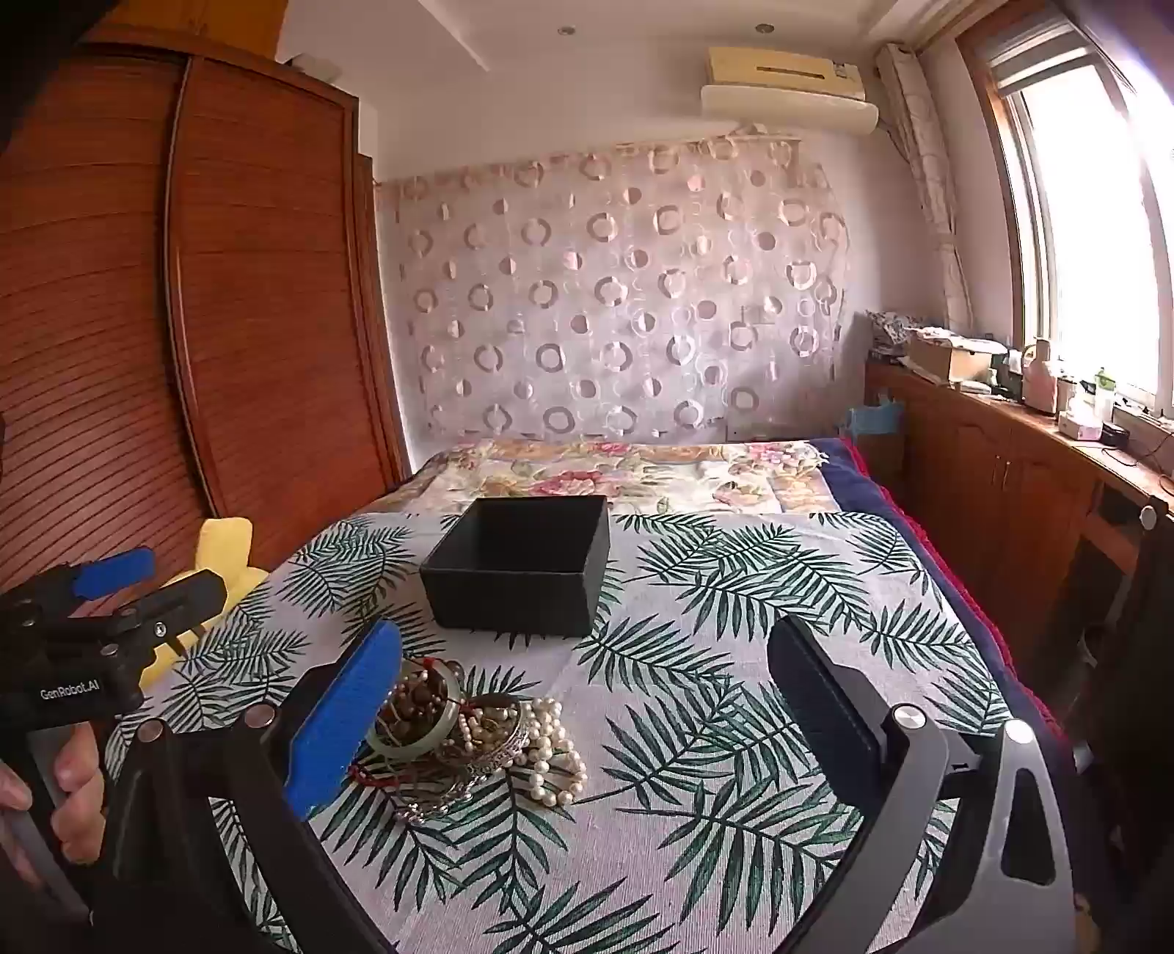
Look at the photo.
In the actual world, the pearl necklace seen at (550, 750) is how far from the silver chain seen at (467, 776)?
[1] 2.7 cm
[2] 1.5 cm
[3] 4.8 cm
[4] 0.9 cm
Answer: 3
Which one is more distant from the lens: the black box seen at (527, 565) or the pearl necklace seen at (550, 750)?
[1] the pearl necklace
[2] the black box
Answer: 2
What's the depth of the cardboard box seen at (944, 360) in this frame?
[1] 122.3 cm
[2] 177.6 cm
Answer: 1
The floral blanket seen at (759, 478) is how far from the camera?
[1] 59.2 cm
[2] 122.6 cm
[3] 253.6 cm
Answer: 2
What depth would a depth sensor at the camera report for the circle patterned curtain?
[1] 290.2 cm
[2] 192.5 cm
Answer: 2
